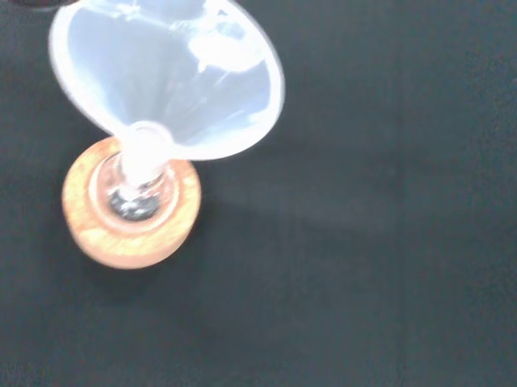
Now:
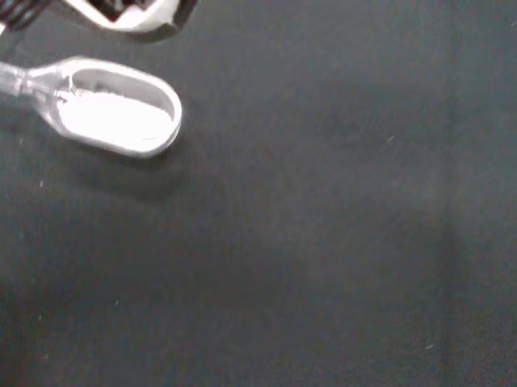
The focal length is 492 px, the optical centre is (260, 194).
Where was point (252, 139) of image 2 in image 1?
[298, 67]
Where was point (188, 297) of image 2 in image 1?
[282, 151]
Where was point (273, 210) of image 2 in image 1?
[315, 107]
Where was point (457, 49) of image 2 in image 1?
[400, 15]
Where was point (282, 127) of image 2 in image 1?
[313, 60]
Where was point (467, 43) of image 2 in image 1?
[404, 11]
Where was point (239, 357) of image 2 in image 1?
[311, 178]
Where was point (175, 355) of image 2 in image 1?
[282, 178]
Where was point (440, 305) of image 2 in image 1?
[398, 153]
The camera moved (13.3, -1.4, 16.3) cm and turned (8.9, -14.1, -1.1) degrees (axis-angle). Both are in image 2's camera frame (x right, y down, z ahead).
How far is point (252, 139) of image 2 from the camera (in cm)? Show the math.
In image 1: (298, 67)
Lens distortion: small
Corrected for the turn = (298, 67) rotated by (-8.9, 14.1, 1.1) degrees = (424, 144)
Parallax in x = 424 − 252 = 172 px
Pixels from centre = 424 − 260 = 164 px
Depth = (focal length × move right − pixels from centre × move ahead) ÷ parallax = (492 × 13.3 − 164 × 16.3) ÷ 172 = (6543.6 − 2673.2) ÷ 172 = 3870.4 ÷ 172 = 22.5 cm
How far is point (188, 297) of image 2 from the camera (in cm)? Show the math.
In image 1: (282, 151)
Lens distortion: small
Corrected for the turn = (282, 151) rotated by (-8.9, 14.1, 1.1) degrees = (407, 229)
Parallax in x = 407 − 188 = 219 px
Pixels from centre = 407 − 260 = 147 px
Depth = (focal length × move right − pixels from centre × move ahead) ÷ parallax = (492 × 13.3 − 147 × 16.3) ÷ 219 = (6543.6 − 2396.1) ÷ 219 = 4147.5 ÷ 219 = 18.9 cm
